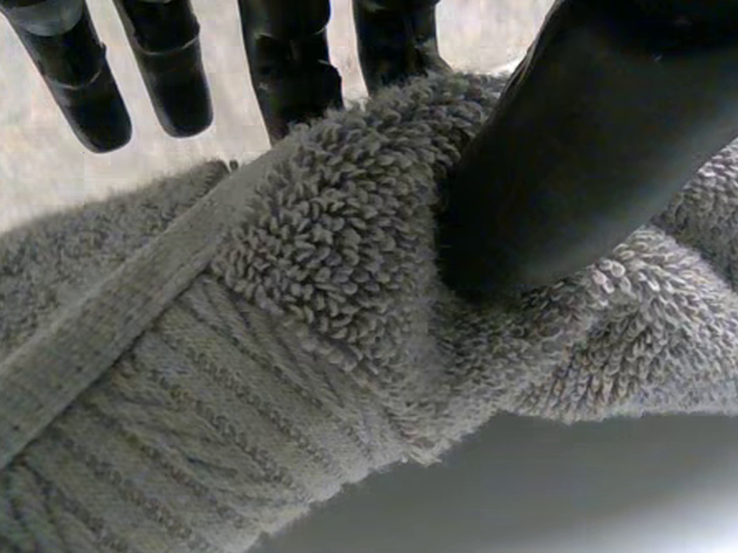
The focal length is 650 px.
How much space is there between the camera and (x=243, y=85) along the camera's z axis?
73.4 cm

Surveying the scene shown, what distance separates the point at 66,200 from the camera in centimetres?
66.2

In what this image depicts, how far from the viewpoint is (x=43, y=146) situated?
64.0 cm

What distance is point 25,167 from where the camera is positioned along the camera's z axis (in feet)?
2.081

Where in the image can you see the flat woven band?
(47,393)

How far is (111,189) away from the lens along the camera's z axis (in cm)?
68.5
